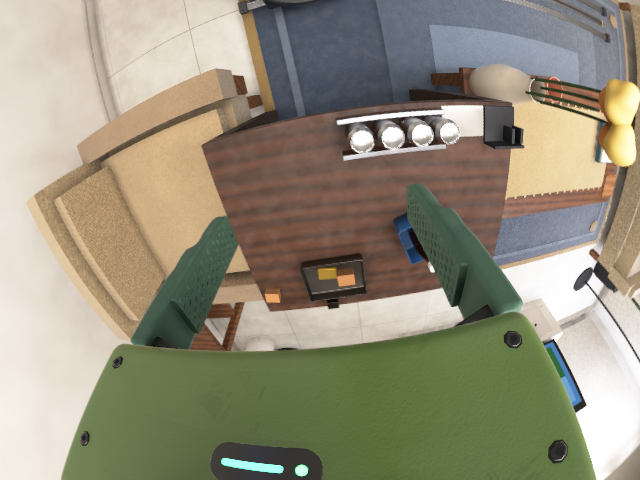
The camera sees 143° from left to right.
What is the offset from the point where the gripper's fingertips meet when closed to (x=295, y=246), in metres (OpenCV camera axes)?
(-0.067, 0.032, 0.573)

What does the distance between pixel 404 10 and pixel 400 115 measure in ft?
3.168

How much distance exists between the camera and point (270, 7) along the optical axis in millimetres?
812

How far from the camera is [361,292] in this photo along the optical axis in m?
0.779

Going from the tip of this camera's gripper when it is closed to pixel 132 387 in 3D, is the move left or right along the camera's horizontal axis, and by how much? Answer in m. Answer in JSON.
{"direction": "left", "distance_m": 0.042}

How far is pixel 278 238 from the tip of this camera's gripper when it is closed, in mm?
571

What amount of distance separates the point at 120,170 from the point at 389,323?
2.199m

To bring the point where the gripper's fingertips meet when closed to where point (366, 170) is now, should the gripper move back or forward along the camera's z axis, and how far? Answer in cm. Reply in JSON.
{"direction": "forward", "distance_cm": 44.6}

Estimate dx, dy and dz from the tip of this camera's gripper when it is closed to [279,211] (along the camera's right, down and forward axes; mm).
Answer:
(-103, -60, 512)

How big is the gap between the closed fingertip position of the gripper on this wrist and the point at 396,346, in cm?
10.8

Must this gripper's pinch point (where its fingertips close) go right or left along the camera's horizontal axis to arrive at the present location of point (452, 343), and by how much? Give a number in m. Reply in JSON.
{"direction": "right", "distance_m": 0.027}

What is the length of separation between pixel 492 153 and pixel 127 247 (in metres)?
1.337

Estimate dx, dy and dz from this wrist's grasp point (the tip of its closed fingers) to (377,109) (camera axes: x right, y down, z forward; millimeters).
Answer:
(129, -275, 363)

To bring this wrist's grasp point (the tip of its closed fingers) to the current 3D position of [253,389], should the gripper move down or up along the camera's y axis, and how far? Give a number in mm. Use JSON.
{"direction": "down", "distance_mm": 42}

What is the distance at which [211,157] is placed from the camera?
22.60 inches

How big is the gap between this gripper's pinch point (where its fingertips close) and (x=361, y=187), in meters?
0.496

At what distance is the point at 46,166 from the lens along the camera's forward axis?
0.678 meters

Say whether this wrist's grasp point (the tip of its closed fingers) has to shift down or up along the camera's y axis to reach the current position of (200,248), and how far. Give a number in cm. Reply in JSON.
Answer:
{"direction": "down", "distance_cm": 1.8}

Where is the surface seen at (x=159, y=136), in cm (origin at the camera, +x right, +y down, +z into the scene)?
(-57.6, -37.1, 74.5)

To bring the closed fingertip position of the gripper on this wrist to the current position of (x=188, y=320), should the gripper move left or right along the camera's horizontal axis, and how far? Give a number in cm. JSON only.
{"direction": "left", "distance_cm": 5.3}
